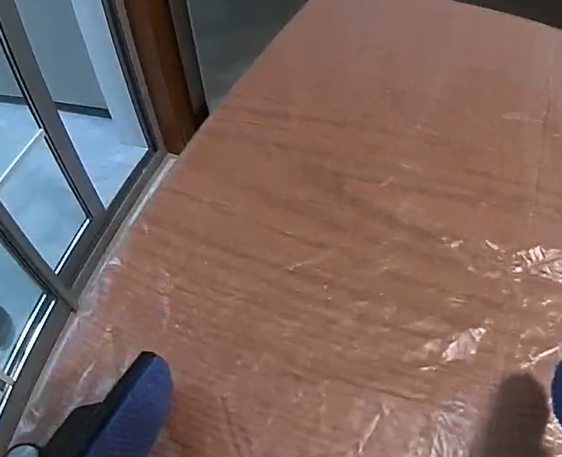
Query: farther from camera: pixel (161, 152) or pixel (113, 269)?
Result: pixel (161, 152)
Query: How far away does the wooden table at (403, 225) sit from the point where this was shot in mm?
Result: about 140 mm
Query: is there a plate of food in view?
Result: no, there isn't
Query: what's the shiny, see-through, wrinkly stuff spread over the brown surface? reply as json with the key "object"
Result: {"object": "clear plastic sheet"}
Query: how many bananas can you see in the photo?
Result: none, zero bananas
